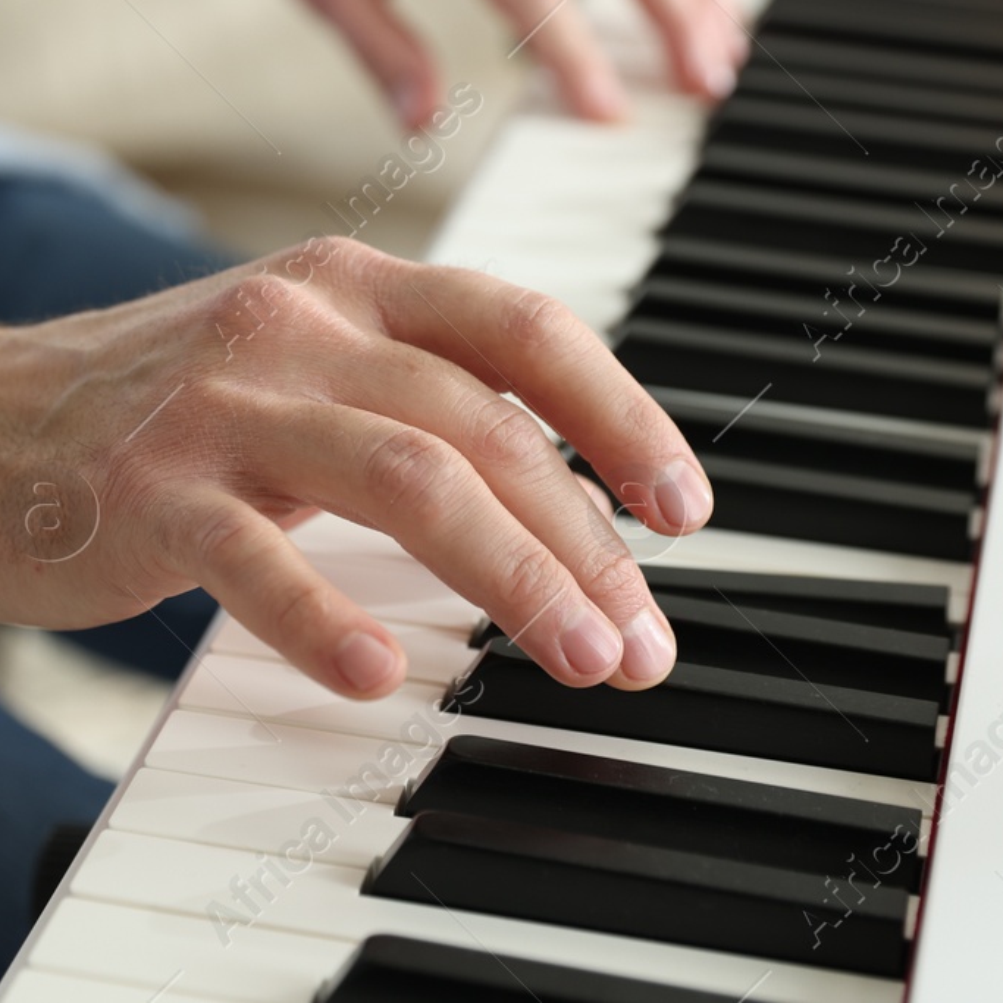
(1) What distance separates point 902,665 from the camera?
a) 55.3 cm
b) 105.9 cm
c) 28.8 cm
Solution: a
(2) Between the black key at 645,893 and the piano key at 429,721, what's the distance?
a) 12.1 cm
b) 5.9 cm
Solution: b
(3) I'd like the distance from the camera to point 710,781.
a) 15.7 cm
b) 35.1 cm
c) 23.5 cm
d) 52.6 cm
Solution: d
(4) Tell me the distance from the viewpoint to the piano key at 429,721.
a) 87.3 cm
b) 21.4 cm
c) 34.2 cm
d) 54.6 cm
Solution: d
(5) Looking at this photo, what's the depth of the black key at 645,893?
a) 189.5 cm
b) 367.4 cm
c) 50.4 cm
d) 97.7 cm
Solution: c
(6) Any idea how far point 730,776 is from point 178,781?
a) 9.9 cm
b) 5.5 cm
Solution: a
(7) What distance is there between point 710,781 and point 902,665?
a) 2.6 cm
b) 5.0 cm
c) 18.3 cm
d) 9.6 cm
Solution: b
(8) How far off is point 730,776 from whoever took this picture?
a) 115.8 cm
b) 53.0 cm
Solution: b
